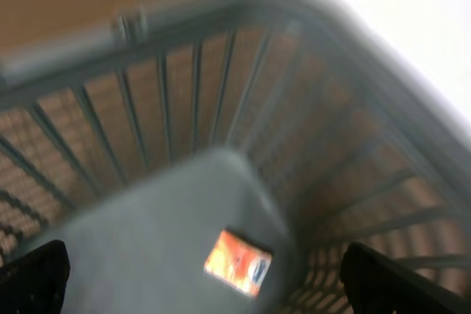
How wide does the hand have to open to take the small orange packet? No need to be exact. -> Around 7cm across.
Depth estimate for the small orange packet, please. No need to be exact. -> The camera is 37cm from the small orange packet.
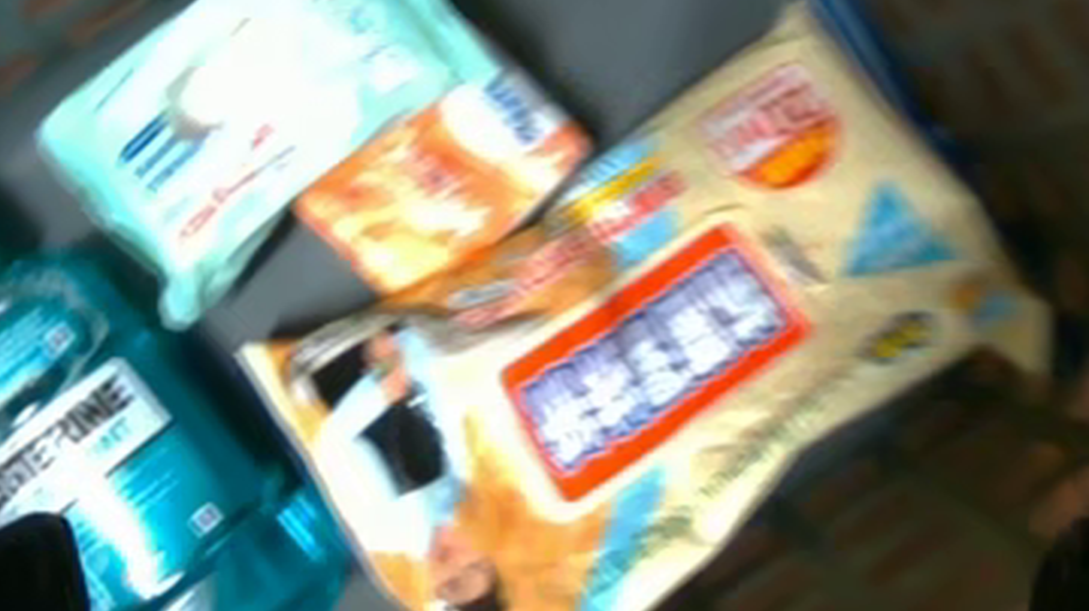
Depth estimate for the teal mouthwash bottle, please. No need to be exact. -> The camera is 27cm from the teal mouthwash bottle.
